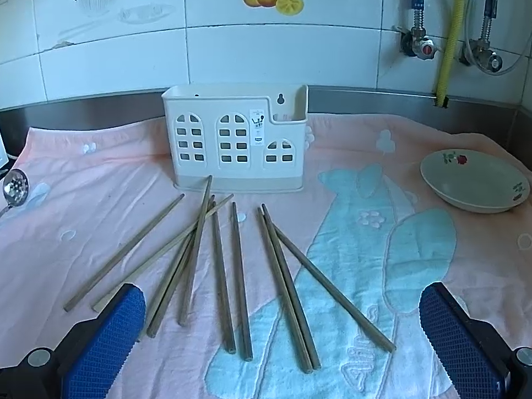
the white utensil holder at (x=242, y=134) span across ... 18.9 cm
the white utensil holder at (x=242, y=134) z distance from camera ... 44.1 cm
